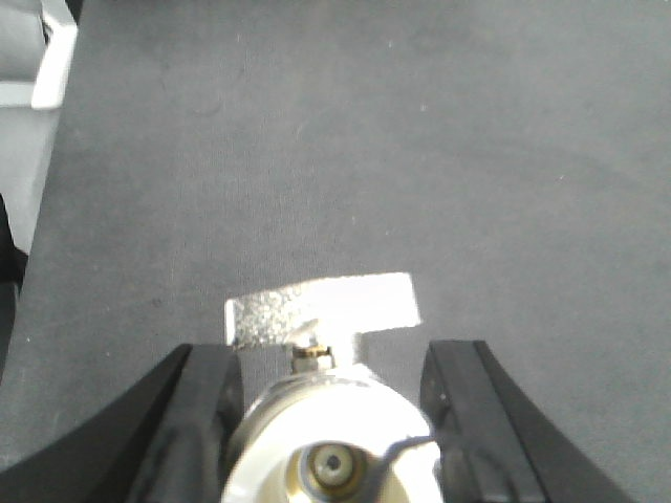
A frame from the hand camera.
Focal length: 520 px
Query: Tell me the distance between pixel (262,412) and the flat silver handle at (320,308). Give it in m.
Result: about 0.028m
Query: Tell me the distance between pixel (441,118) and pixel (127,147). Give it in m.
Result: about 0.371m
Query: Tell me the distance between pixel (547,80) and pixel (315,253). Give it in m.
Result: about 0.383m
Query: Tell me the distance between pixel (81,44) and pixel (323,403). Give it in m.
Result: about 0.746m
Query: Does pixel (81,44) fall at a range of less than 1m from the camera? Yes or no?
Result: yes
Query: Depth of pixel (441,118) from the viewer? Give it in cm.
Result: about 62.0cm
